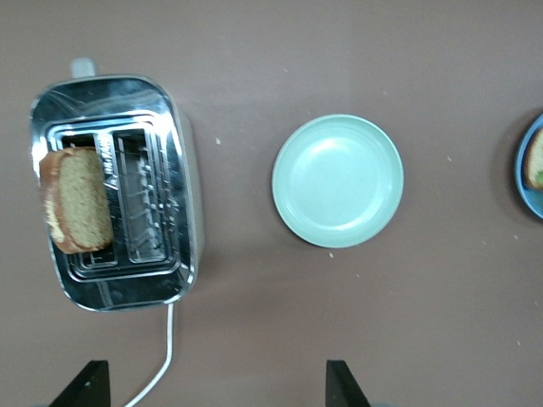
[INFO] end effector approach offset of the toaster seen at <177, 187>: 22.9 cm
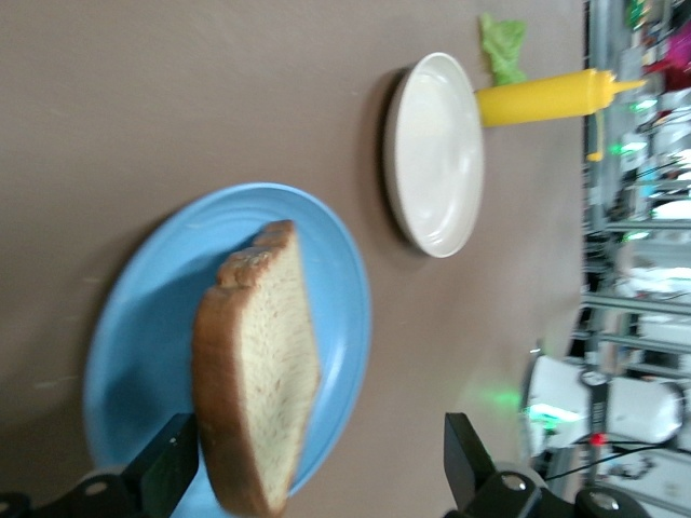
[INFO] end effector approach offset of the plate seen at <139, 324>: 4.1 cm
